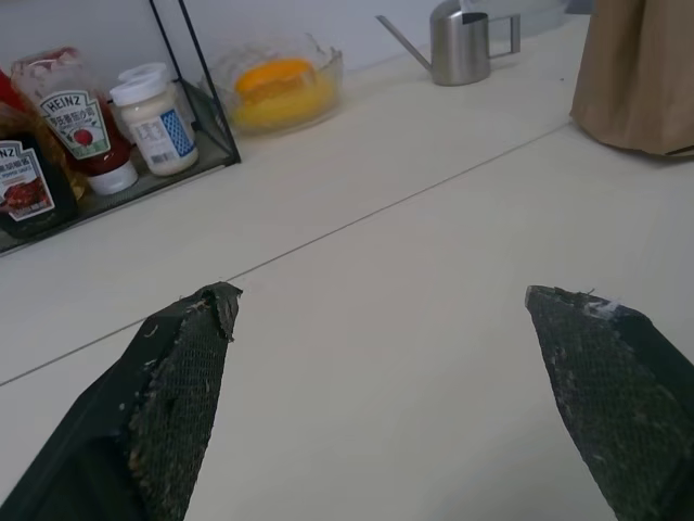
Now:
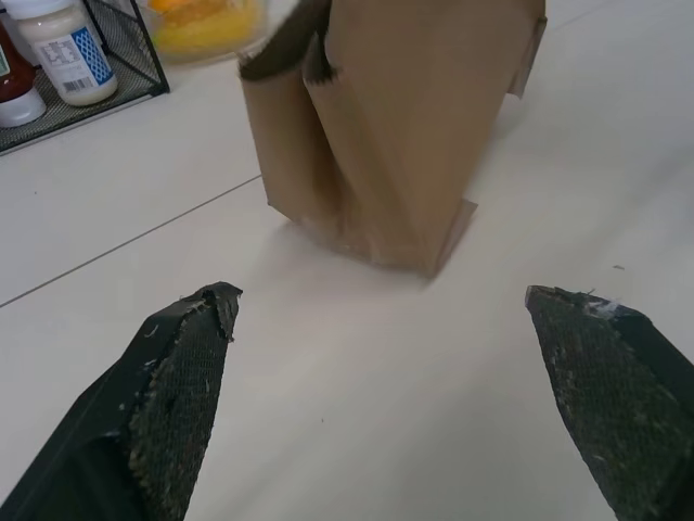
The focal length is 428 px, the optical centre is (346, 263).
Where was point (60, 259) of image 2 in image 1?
[111, 319]
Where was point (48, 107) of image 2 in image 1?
[139, 177]
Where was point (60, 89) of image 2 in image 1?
[148, 162]
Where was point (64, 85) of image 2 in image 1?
[152, 158]
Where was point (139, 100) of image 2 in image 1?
[213, 170]
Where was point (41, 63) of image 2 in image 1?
[136, 141]
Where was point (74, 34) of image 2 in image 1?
[162, 115]
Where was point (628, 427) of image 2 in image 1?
on the gripper
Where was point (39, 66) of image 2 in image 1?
[135, 144]
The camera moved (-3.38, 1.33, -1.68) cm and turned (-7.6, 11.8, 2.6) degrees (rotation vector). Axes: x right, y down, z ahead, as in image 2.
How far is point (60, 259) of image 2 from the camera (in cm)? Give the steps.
Same point in image 1: (111, 319)
Lens distortion: small
With the camera's turn undone = (111, 319) rotated by (7.6, -11.8, -2.6) degrees = (-15, 280)
Disparity in x = -15 - 60 = -75 px
Pixels from centre = -15 - 346 = -361 px
Depth = (focal length · move right - pixels from centre · move ahead) / disparity = (428 · (-3.38) - (-361) · (-1.68)) / (-75) = (-1446.64 - 606.48) / (-75) = -2053.12 / (-75) = 27.4 cm
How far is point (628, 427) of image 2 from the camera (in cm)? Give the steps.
Same point in image 1: it moves with the camera, so can't triangulate
Estimated depth ≈ 6.8 cm
